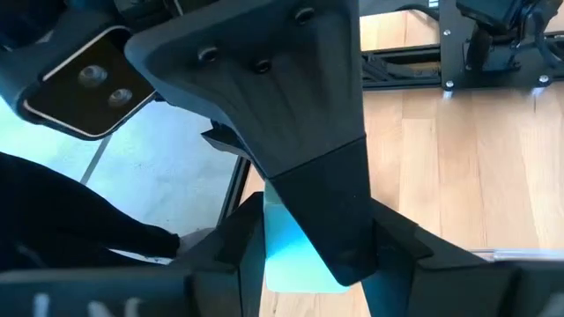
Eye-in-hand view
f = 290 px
Which object lies further away from the lens, point (194, 184) or point (232, 189)?
point (194, 184)
Which object lies further away from the lens, point (303, 101) or point (487, 24)?
point (487, 24)
Which object lies further away from the lens, point (496, 218) or point (308, 136)?
point (496, 218)
Give me the depth of point (375, 196). No need to be exact.
395 mm
